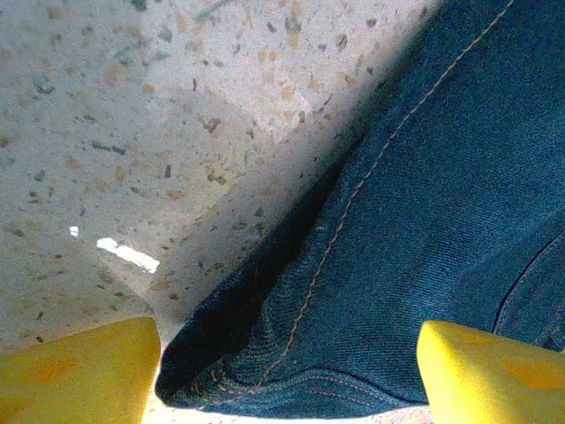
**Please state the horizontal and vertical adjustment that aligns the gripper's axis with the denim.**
right by 58 mm, up by 9 mm

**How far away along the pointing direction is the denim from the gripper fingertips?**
48 mm

